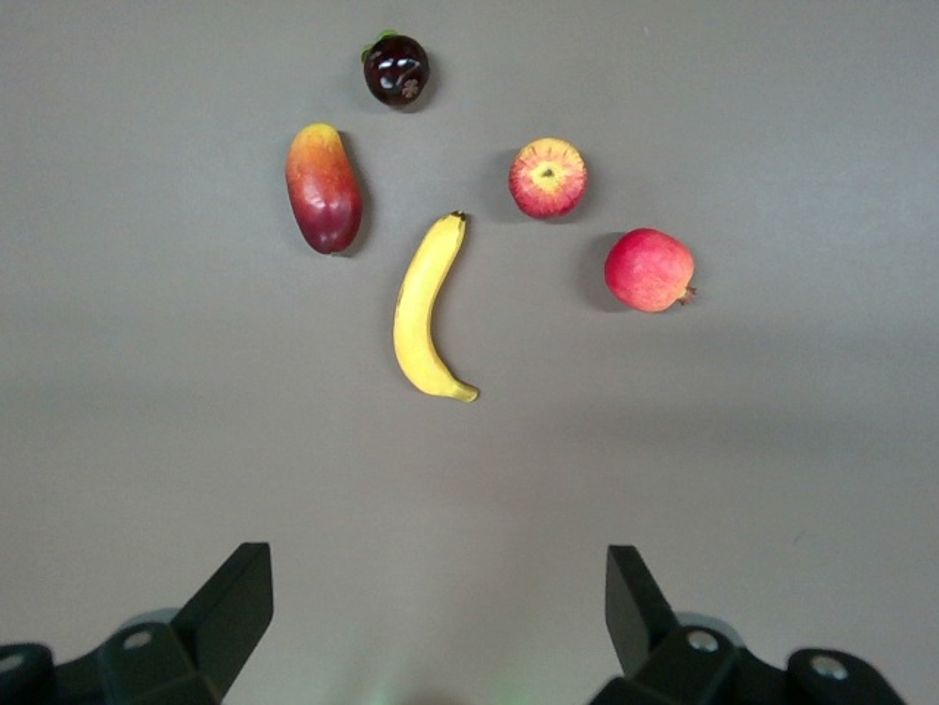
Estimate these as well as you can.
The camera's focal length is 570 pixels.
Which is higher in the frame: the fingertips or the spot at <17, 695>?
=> the fingertips
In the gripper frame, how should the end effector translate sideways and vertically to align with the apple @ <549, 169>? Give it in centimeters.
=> right by 7.6 cm, up by 20.0 cm
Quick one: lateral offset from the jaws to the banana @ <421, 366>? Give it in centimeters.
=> left by 4.4 cm
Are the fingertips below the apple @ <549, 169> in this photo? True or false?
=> true
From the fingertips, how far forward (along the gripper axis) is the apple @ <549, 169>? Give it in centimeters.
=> 35.9 cm
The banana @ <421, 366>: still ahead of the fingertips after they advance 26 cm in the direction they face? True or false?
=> true
